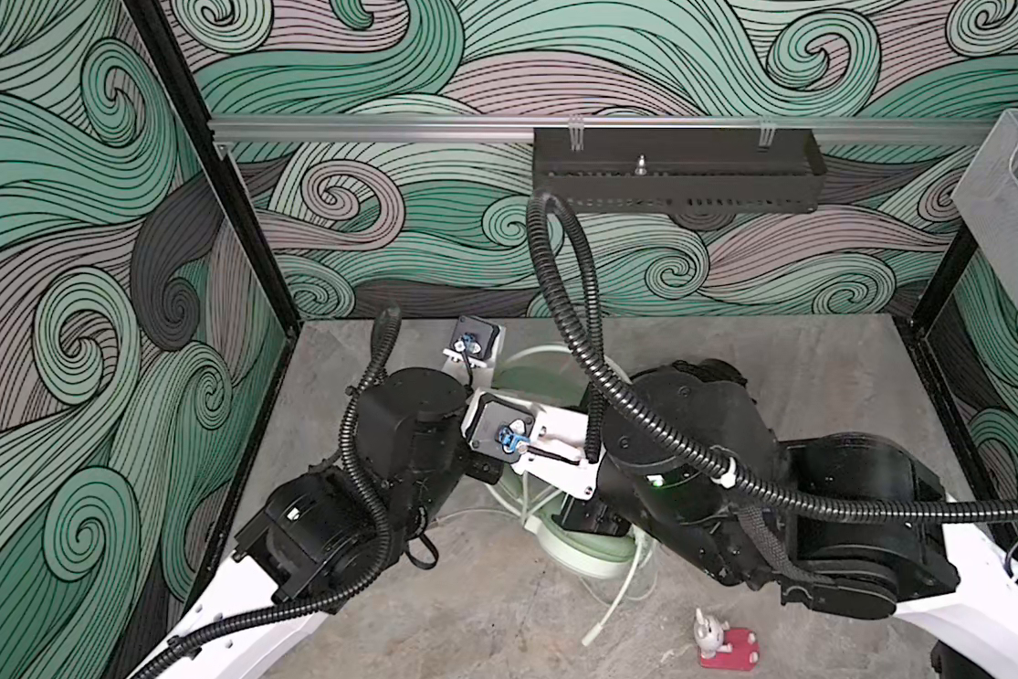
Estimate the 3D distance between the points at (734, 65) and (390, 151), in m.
0.531
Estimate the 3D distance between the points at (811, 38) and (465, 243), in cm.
62.8
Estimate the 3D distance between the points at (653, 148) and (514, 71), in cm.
22.7
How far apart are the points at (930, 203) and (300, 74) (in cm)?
100.8
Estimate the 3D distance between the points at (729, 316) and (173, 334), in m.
0.928
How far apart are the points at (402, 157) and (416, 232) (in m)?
0.149
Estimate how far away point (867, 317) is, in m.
1.276
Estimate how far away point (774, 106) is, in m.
0.980
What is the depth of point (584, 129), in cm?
96.5
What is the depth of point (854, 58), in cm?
92.5
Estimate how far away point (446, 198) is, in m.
1.105
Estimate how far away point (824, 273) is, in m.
1.229
